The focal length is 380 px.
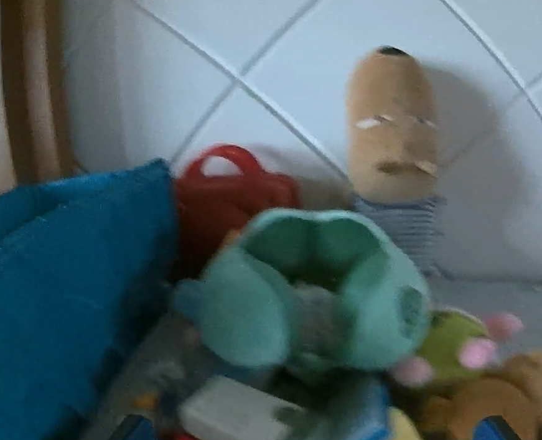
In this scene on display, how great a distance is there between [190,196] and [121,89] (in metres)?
0.349

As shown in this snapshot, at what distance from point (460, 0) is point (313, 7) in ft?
0.954

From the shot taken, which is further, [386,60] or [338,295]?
[386,60]

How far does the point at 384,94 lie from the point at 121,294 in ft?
1.660

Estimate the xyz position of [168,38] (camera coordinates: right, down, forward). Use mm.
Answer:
(-230, -408, 765)

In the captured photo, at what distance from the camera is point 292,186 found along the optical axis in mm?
728

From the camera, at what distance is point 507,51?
0.624m

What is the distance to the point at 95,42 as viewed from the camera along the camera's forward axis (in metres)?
0.792

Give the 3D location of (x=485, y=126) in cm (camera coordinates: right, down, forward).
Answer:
(42.6, -21.3, 68.6)

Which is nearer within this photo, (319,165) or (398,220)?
(398,220)

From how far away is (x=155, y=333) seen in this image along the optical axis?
0.650m

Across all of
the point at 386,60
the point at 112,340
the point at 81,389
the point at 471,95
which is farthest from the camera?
the point at 471,95

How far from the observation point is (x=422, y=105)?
0.593 m

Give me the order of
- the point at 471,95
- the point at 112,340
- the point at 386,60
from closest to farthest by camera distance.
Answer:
1. the point at 112,340
2. the point at 386,60
3. the point at 471,95

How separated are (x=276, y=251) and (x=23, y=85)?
2.512 feet

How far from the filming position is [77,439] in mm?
416

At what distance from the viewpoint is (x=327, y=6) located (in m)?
0.684

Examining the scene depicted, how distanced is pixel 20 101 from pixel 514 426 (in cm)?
111.6

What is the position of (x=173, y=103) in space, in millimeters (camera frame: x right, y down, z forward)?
(-218, -265, 812)

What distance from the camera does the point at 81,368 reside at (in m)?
0.400

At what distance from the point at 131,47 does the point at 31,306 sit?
2.172ft

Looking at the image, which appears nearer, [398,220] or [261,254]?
[261,254]

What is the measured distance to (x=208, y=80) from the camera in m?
0.782
